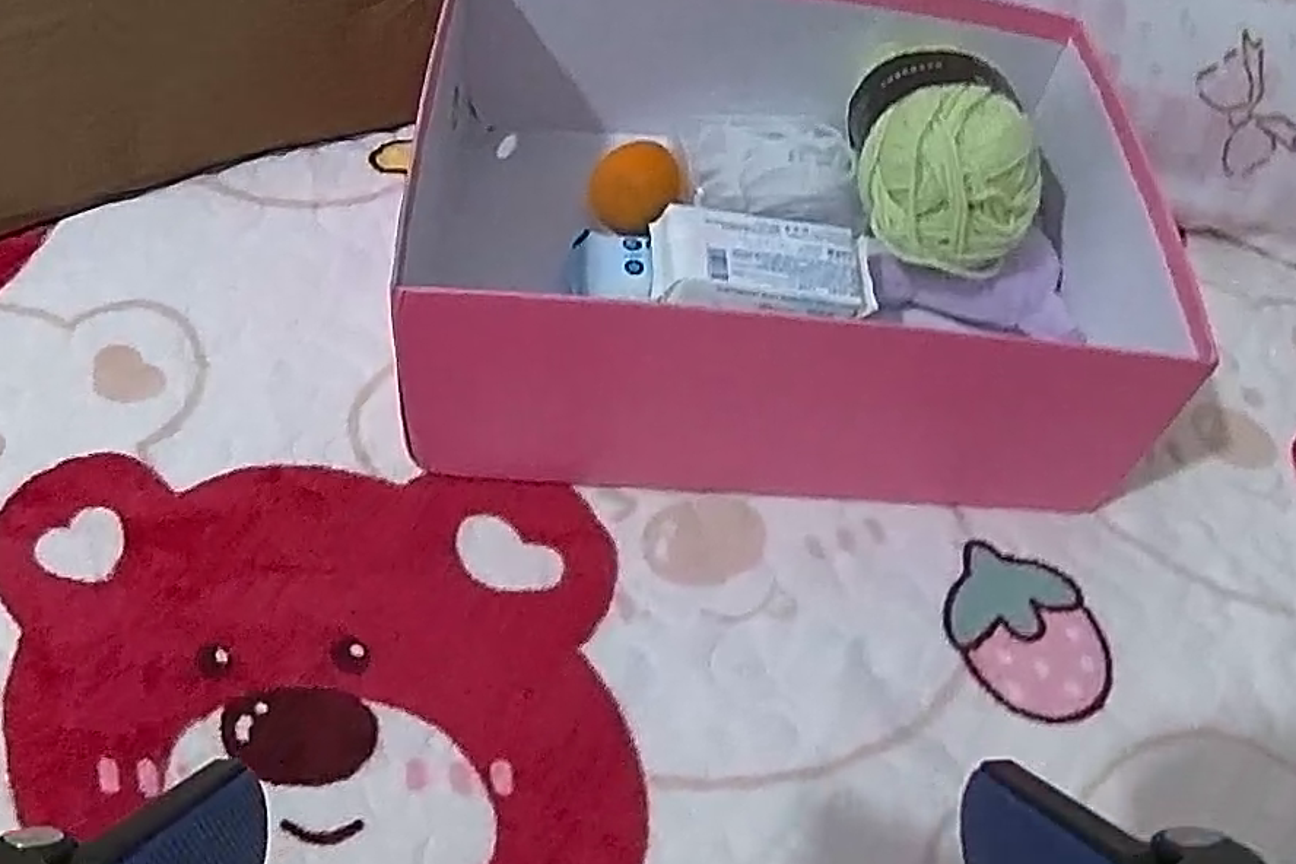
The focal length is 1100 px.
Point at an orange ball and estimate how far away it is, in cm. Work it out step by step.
Position in the image: (638, 183)
Endpoints: (591, 218), (673, 152)
Size in pixels = sqrt((673 - 591)**2 + (218 - 152)**2) = 105 px
True size ~ 4.6 cm
Depth = focal length * true size / size in pixels = 1100 * 4.6 / 105 = 48.2 cm
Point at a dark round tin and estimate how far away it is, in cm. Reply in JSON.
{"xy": [927, 72], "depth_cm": 42.3}
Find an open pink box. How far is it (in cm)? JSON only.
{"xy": [796, 412], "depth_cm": 36.8}
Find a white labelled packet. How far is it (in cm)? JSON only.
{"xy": [766, 263], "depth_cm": 42.1}
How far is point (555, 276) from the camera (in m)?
0.47
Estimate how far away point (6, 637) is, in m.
0.37
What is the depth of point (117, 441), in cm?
41.3
